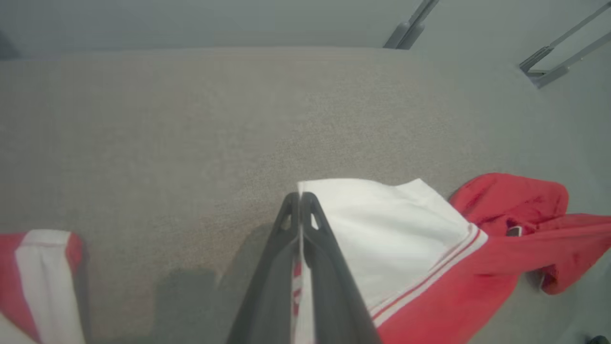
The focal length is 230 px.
Prompt: Please verify whether the lens is less than 40 cm from the surface at x=83, y=207. Reply YES or NO.
Response: YES.

Prompt: Given 14 cm, is the surface at x=196, y=102 nearer the camera than that? Reply YES or NO.
Response: NO.

Prompt: Along the viewing direction, how far away is the surface at x=474, y=180?
Response: 28.3 cm.

Prompt: How long would a straight line from the surface at x=196, y=102 to the surface at x=91, y=313 be?
Response: 17.3 cm.

